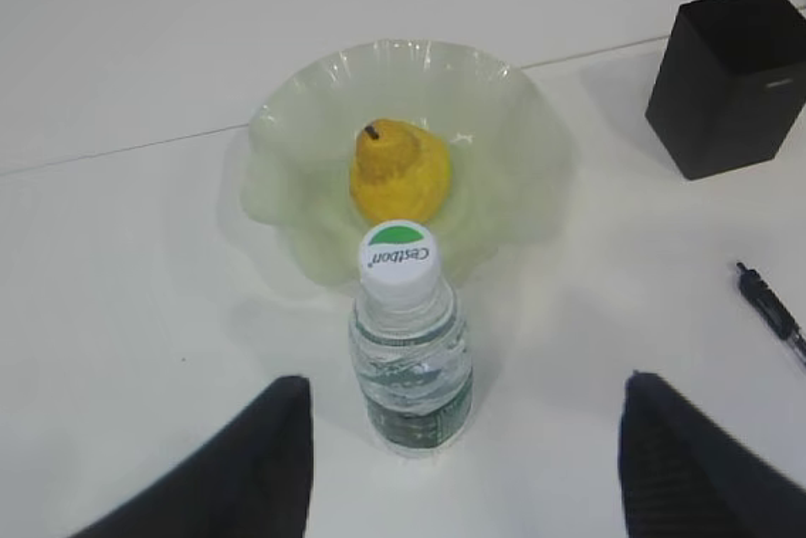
[request] is the pear at column 399, row 172 more right than the gripper fingers
(yes/no)
[reply] No
[request] Side of the green plate at column 524, row 136 with respect to the end effector: left or right?
[reply] Right
